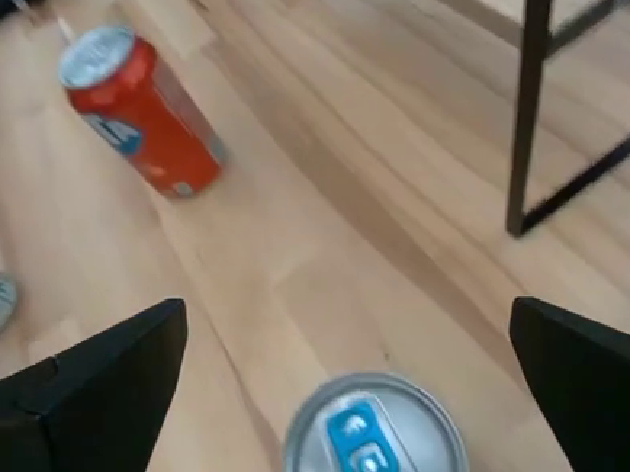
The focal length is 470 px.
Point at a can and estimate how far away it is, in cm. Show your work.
Location: (373, 440)
Endpoints: (288, 432), (457, 432)
Apparent span = 457 - 288 = 169 px
Physical span ≈ 4.8 cm
Distance = focal length * physical span / apparent span = 470 * 4.8 / 169 = 13.3 cm
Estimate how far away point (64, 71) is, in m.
0.285
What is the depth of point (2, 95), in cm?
53.6
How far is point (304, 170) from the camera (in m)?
0.355
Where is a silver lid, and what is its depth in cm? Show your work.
Location: (92, 58)
Endpoints: (61, 83), (129, 29)
Apparent span = sqrt((129 - 61)^2 + (83 - 29)^2) = 87 px
Physical span ≈ 5.3 cm
Distance = focal length * physical span / apparent span = 470 * 5.3 / 87 = 28.6 cm
